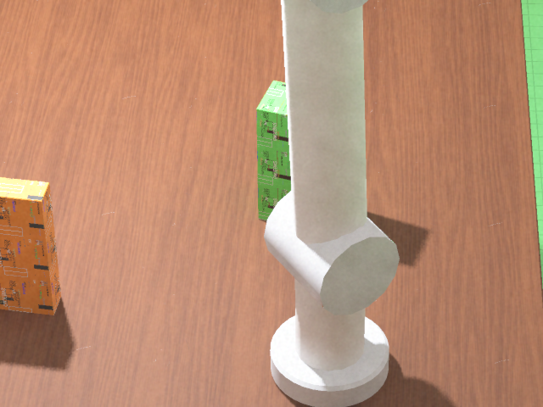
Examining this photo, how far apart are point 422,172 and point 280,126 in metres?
0.257

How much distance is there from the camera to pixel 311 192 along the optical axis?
2067 mm

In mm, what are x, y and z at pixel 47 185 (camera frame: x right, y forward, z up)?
(-254, 2262, 21)

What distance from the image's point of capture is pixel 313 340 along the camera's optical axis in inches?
86.91

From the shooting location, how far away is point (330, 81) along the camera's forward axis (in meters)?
1.965

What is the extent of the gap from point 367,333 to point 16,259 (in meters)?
0.414

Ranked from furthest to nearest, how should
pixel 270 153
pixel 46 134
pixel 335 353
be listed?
pixel 46 134 → pixel 270 153 → pixel 335 353

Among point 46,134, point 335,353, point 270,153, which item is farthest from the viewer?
point 46,134

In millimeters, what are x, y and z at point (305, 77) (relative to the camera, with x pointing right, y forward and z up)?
(33, 1968, 124)

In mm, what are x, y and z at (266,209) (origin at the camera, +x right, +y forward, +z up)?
(-6, 2470, -7)

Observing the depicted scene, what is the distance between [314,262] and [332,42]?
0.919 feet

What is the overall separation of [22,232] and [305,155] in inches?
16.05

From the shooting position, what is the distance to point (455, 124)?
2.630 meters

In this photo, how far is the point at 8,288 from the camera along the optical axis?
233.9 cm

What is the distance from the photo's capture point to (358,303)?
7.065ft

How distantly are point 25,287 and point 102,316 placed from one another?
97 millimetres

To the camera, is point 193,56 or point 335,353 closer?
point 335,353

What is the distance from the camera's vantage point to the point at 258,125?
2390 millimetres

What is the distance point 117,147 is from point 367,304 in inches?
22.07

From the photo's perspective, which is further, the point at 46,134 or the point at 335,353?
the point at 46,134

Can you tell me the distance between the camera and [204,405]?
2.240 m

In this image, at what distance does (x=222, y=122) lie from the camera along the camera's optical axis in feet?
8.652
